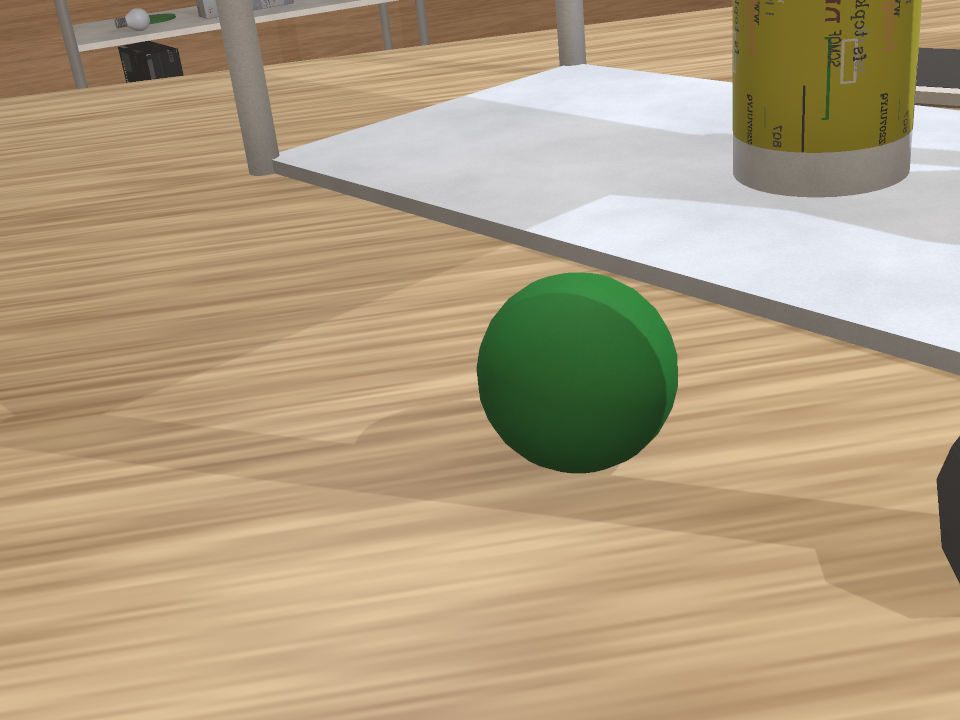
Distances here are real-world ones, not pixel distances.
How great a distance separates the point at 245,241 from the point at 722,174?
0.562ft

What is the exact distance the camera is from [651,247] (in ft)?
1.133

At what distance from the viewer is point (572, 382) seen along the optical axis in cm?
22.1

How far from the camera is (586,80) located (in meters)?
0.551

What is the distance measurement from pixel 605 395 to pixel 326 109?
39.3cm

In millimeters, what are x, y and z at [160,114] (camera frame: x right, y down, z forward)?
(-170, -131, 605)

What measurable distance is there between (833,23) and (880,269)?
0.274 feet

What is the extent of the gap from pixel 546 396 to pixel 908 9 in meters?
0.209

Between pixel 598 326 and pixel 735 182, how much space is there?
0.620 feet

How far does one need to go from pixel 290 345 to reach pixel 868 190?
0.634 ft

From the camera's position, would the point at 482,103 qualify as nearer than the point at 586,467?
No

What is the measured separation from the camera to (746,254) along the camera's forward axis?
1.092 ft

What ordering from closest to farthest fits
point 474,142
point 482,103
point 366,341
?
1. point 366,341
2. point 474,142
3. point 482,103

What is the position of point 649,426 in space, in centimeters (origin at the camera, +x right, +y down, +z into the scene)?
(3.4, 1.3, 23.0)

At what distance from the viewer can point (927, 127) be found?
1.400 feet

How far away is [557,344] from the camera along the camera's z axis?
222 mm

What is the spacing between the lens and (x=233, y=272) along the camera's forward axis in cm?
37.9

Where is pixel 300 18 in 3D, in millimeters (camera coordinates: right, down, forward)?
(-471, -897, 2978)

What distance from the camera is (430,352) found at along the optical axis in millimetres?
308

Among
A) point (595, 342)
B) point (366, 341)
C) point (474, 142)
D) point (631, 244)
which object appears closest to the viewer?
point (595, 342)

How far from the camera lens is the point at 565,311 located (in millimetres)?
225

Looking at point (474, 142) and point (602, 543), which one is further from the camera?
point (474, 142)

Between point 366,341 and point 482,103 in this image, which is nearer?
point 366,341
